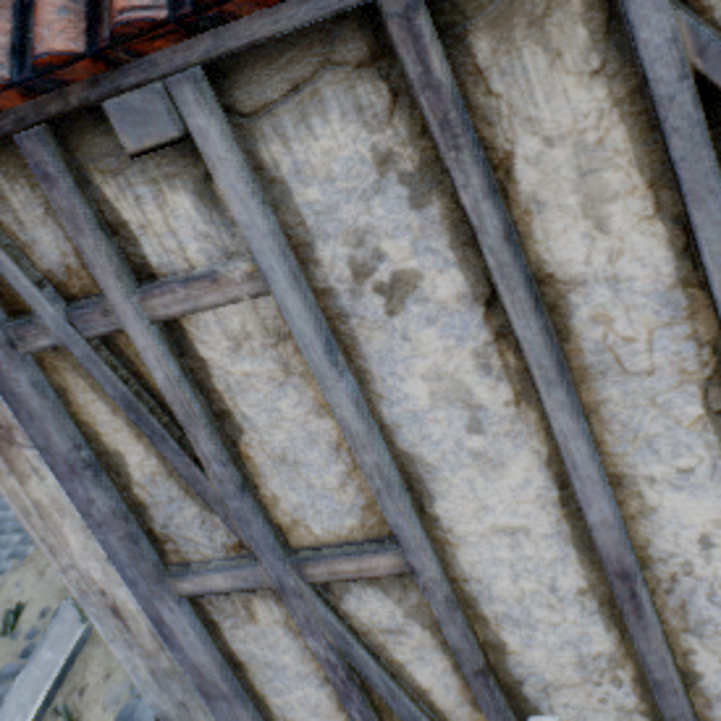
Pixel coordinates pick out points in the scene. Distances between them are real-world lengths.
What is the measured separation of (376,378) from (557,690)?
1.09 metres

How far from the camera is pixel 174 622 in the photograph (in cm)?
270

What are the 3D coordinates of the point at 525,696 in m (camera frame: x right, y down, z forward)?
(0.46, 0.88, 2.56)

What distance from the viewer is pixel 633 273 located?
1691mm

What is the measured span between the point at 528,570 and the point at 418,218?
1.01 metres

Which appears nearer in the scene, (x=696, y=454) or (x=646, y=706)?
(x=696, y=454)

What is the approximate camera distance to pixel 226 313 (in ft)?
6.55

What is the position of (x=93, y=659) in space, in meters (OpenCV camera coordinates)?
(-1.40, 1.49, 4.87)

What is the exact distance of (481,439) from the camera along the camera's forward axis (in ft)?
6.71

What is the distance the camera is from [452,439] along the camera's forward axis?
2.07 meters

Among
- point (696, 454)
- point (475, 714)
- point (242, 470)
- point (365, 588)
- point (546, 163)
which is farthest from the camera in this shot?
point (475, 714)

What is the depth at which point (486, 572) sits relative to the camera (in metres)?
2.31

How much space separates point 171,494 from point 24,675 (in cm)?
304

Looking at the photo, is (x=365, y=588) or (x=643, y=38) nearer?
(x=643, y=38)

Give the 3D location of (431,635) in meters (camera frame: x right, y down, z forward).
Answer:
(0.20, 0.72, 2.51)

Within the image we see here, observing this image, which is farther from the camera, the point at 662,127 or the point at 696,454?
the point at 696,454

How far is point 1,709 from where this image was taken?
15.6 feet

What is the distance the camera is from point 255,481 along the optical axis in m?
2.31

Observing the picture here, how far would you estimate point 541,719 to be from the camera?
2.31 m

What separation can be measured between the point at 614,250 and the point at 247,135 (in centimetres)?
79

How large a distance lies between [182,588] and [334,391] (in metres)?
0.93

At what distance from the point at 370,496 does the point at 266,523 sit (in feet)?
1.03

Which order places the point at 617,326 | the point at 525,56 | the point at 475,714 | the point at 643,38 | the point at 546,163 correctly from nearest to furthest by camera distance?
the point at 643,38 → the point at 525,56 → the point at 546,163 → the point at 617,326 → the point at 475,714
